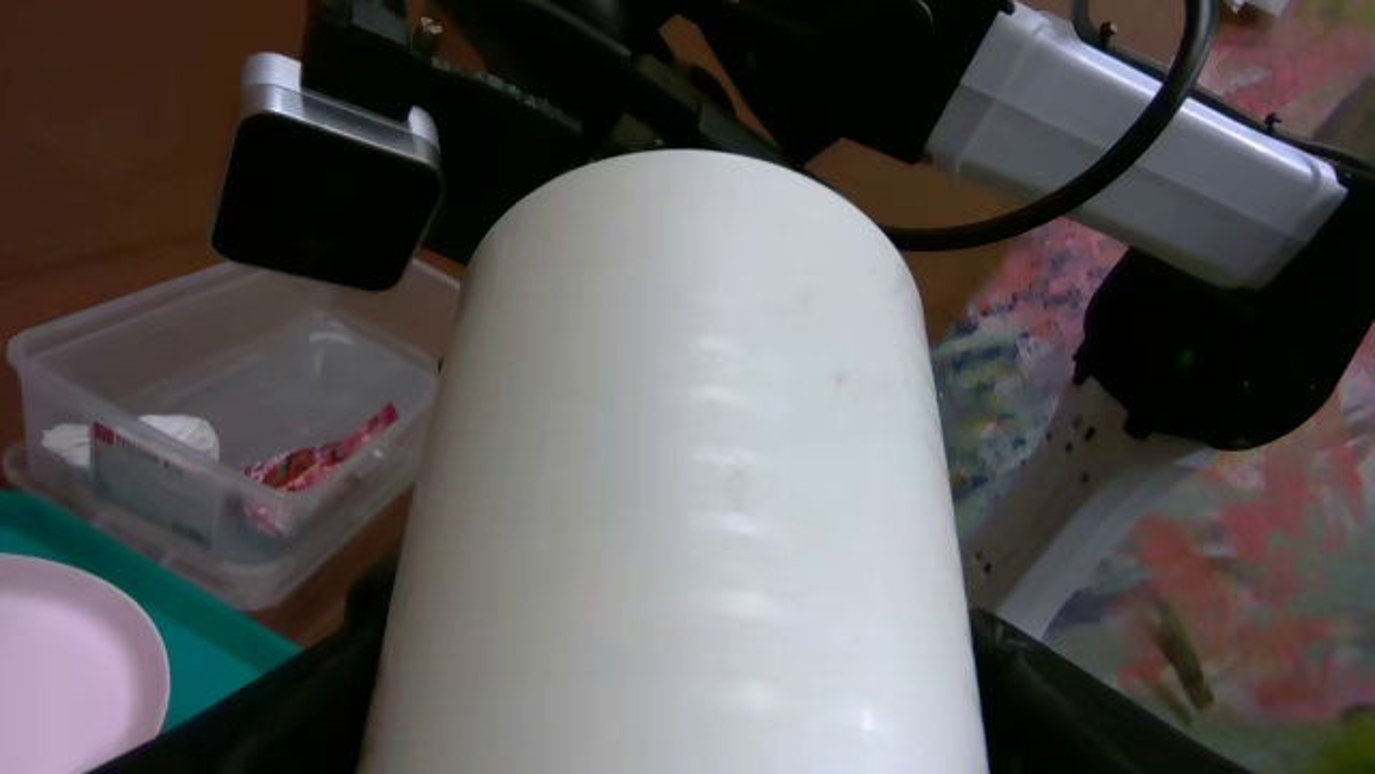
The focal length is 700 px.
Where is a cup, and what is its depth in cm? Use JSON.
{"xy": [688, 431], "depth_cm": 7.0}
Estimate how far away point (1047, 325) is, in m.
0.935
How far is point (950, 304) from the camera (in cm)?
94.7
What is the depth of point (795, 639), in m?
0.061
